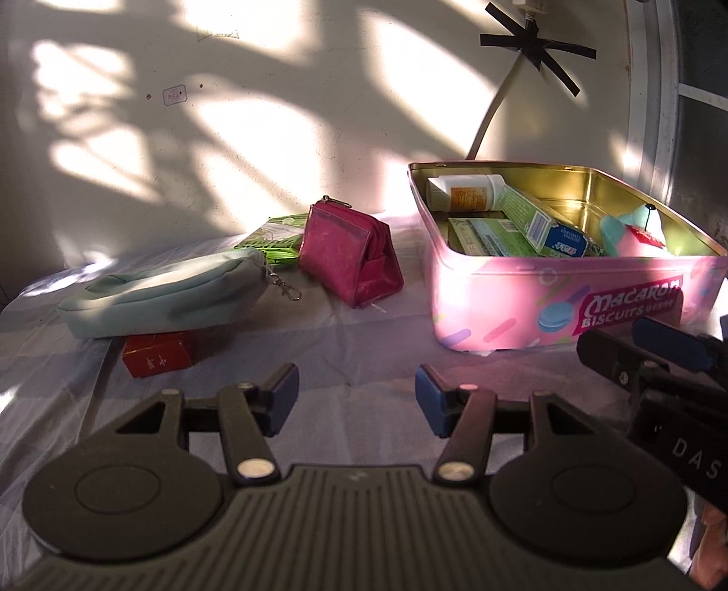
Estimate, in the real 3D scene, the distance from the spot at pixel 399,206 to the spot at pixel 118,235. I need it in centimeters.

44.3 cm.

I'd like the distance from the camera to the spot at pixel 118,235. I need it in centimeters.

43.9 cm.

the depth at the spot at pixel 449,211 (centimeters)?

43.1 cm.

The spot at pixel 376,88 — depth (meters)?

0.386 m.

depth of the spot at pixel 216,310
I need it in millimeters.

227 mm.

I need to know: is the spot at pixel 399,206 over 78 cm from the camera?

No.

